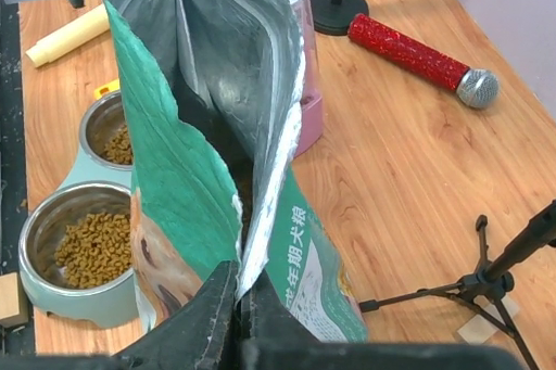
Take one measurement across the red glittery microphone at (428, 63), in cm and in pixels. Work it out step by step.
Actual size ≈ 23.1 cm
Edge pixels: (351, 24), (495, 97)
Size in pixels = √((495 − 351)² + (97 − 24)²) = 161 px
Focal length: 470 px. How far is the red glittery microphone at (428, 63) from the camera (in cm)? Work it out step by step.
Distance from the camera = focal length × actual size ÷ size in pixels = 470 × 23.1 ÷ 161 = 67.4 cm
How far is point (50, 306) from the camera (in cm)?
46.1
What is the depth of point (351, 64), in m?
0.692
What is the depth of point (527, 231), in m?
0.372
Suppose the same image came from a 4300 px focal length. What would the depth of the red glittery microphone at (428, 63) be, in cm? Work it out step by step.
Distance from the camera = focal length × actual size ÷ size in pixels = 4300 × 23.1 ÷ 161 = 617.0 cm
